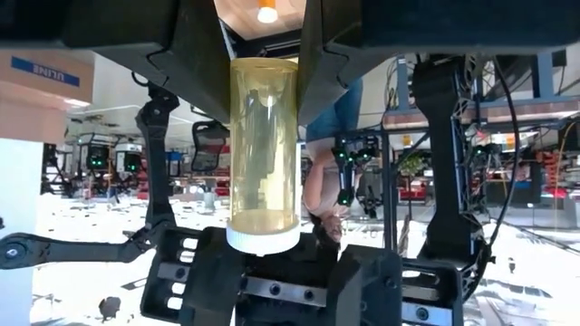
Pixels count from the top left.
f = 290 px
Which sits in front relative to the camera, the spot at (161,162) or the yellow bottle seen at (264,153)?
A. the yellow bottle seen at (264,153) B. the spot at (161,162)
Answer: A.
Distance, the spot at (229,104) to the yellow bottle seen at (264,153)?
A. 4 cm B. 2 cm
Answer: B.
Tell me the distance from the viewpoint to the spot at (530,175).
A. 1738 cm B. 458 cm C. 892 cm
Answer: B.
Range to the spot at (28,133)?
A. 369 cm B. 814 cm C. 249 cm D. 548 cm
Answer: C.
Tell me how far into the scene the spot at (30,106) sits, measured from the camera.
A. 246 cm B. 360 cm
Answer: A.
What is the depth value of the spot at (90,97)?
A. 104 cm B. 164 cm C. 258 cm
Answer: C.
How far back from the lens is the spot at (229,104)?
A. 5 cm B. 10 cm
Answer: B.
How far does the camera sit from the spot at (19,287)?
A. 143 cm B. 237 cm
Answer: B.
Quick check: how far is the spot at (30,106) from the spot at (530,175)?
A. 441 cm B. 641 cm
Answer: B.
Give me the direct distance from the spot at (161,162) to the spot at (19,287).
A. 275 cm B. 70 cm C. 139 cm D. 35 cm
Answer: A.
